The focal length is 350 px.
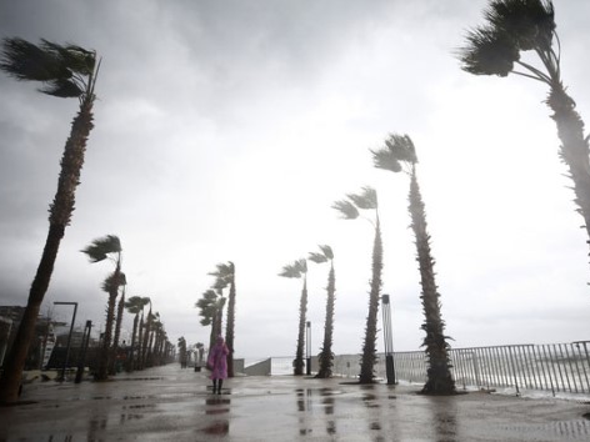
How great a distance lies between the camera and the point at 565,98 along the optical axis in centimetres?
718

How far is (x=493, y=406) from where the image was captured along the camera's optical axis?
6641 millimetres

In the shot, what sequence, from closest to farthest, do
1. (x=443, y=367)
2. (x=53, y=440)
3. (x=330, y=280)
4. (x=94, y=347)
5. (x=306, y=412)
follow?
(x=53, y=440), (x=306, y=412), (x=443, y=367), (x=330, y=280), (x=94, y=347)

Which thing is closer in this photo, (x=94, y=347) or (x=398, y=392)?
(x=398, y=392)

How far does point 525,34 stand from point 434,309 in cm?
822

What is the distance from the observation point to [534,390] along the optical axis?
9413mm

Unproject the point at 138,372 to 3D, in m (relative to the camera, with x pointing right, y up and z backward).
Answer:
(-16.52, -16.33, -39.59)

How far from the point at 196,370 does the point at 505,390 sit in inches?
1279

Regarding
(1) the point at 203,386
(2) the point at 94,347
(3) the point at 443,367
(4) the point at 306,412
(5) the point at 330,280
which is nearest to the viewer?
(4) the point at 306,412

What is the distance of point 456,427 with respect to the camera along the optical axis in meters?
4.78

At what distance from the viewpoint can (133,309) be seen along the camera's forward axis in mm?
44546

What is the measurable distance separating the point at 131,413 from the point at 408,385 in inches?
418

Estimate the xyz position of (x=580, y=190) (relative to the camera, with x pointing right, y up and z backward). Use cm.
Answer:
(574, 60, -662)

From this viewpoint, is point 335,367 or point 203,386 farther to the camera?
point 335,367

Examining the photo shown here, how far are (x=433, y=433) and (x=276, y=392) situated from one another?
312 inches

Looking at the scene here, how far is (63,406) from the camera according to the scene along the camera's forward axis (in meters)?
9.10

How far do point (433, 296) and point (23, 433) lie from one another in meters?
10.6

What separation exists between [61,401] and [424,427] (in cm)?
1020

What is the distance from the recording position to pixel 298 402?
8384 mm

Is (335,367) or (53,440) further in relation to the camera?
(335,367)

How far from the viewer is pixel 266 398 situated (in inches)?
379

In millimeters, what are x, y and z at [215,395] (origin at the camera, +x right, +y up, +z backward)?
(-2398, -5445, -11285)

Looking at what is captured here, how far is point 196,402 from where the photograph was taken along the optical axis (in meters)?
9.26
